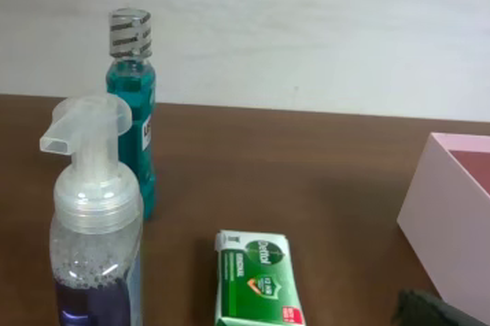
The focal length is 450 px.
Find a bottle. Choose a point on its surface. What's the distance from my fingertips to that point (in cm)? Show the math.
Where the fingertips would meet: pixel (181, 316), depth ~ 9.5 cm
Bottle: pixel (96, 196), depth ~ 19.9 cm
Forward = object depth - fingertip depth = 19.9 - 9.5 = 10.4 cm
Right of the fingertips ~ -3.9 cm
Down from the fingertips ~ -1.7 cm
Distance = sqrt(forward**2 + right**2 + down**2) = sqrt(10.4**2 + (-3.9)**2 + (-1.7)**2) = 11.2 cm
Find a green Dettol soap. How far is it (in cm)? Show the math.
Location: (258, 310)
Edges: (219, 288), (296, 289)
Apparent size = sqrt((296 - 219)**2 + (289 - 288)**2) = 77 px
Real size ~ 5.2 cm
Depth = focal length * real size / apparent size = 450 * 5.2 / 77 = 30.4 cm
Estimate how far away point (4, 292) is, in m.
0.32
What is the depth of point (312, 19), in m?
0.57
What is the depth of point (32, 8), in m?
0.58
